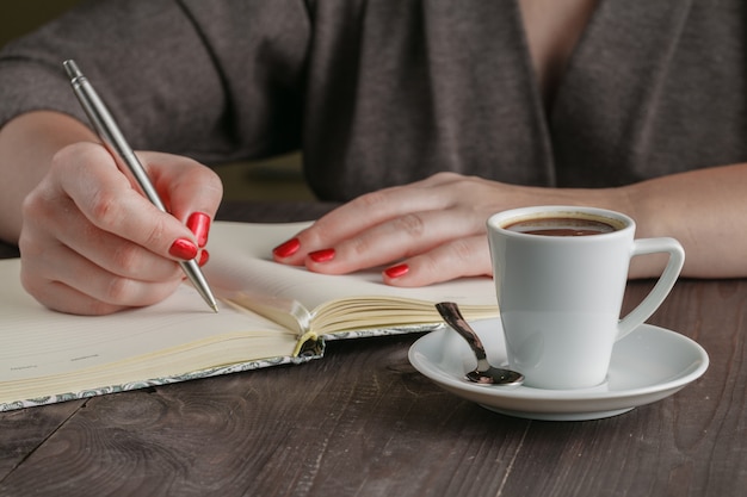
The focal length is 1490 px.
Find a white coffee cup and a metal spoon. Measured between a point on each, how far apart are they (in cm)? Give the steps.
White coffee cup: at (568, 290), depth ~ 63.1 cm
Metal spoon: at (479, 350), depth ~ 66.3 cm
Gap across the image ~ 4.5 cm
Depth gap = 66.3 - 63.1 = 3.2 cm
Straight-line distance = sqrt(gap across the image**2 + depth gap**2) = sqrt(4.5**2 + 3.2**2) = 5.5 cm
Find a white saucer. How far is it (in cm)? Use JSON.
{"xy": [622, 391], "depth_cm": 59.7}
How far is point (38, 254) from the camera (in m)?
0.772
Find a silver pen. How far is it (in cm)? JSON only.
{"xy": [127, 160], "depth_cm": 74.4}
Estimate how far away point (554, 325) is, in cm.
64.1
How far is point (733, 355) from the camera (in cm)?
70.3
